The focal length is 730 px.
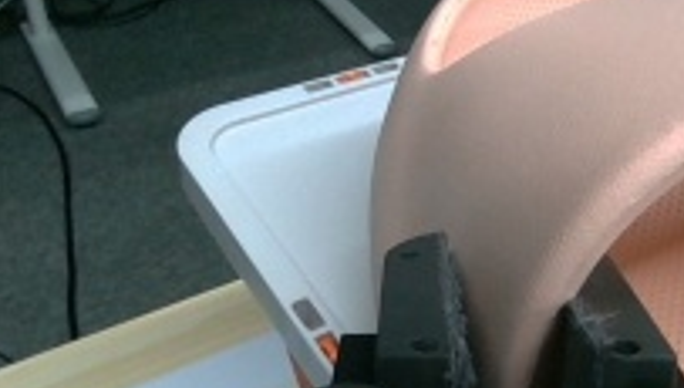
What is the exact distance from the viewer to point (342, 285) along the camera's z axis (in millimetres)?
180

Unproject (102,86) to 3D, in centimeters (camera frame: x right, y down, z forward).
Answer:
(-53.9, -24.3, 176.1)

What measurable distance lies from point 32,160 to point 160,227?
332mm

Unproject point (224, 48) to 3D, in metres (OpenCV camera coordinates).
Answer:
(-0.290, -0.363, 1.921)

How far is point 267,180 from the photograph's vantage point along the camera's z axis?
0.210 metres

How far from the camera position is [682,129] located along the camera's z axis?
0.078 m

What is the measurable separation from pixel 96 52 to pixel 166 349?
1621 millimetres

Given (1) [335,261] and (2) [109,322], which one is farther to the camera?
(2) [109,322]

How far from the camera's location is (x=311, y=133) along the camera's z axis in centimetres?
22.9

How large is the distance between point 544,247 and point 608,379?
0.018 meters

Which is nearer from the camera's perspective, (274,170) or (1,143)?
(274,170)

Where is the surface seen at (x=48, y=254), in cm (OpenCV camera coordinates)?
(-51.7, 11.1, 136.2)

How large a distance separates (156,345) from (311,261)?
232 mm

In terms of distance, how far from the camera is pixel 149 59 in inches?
73.35

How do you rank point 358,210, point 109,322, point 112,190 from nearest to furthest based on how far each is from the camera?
point 358,210 < point 109,322 < point 112,190

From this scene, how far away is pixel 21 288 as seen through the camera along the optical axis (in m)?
1.297

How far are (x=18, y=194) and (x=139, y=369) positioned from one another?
3.987ft

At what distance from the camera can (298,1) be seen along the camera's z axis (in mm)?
2129

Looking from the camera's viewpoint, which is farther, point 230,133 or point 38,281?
point 38,281

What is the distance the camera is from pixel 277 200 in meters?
0.204

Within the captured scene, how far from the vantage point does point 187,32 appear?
6.447ft

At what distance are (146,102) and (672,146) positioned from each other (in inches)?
67.88

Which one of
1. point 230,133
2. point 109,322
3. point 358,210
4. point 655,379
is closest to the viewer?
point 655,379
